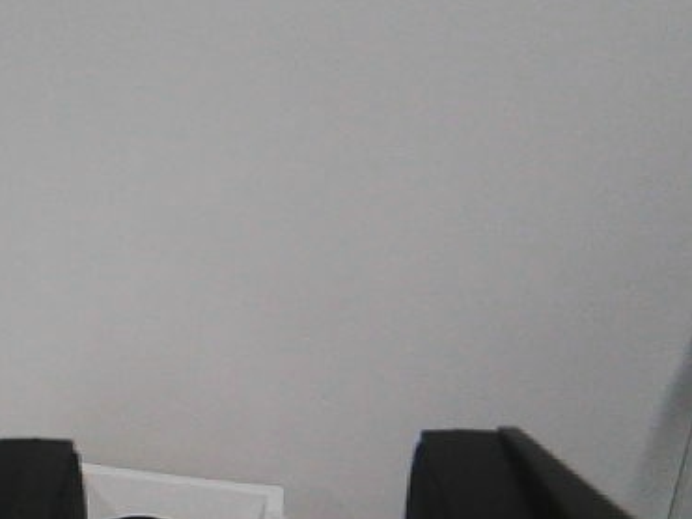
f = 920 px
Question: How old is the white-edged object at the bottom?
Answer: The photo can't tell me its age.

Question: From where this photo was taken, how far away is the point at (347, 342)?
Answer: 68.9 cm

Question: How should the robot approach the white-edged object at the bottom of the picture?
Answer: Move in slowly and get a fuller view of it before touching it, since most of it is out of frame.

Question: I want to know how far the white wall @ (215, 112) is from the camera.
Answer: 63.9 cm

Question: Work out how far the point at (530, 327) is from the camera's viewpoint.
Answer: 68.9 cm

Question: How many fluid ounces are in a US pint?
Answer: 16 US fluid ounces

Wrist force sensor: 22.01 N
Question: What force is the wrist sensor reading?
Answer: 22.01 N

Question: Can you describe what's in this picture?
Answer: A plain, pale grey surface fills most of the view, with two black gripper fingers and part of a white-edged object along the bottom.

